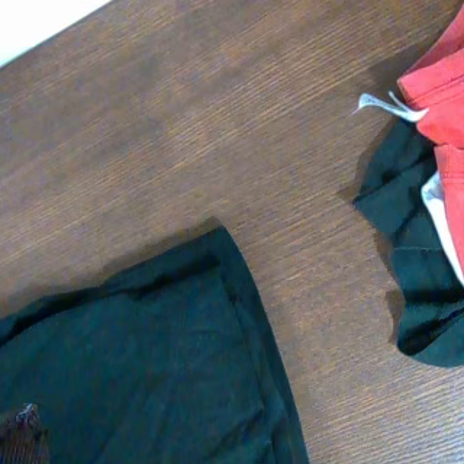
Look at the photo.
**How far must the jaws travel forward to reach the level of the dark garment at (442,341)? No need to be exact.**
17 centimetres

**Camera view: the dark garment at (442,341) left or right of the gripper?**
right

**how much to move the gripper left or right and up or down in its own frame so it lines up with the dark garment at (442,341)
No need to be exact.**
right: 11 centimetres, down: 9 centimetres

